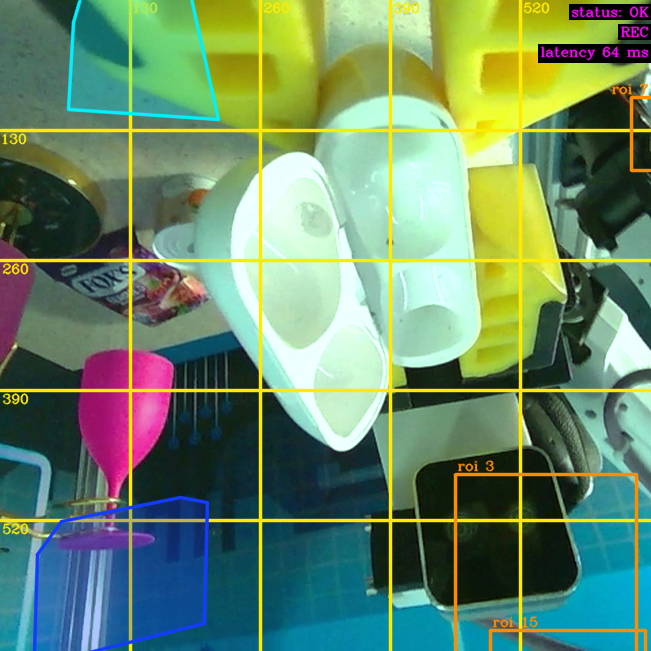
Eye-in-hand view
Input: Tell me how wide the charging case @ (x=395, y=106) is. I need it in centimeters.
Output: About 4.3 cm
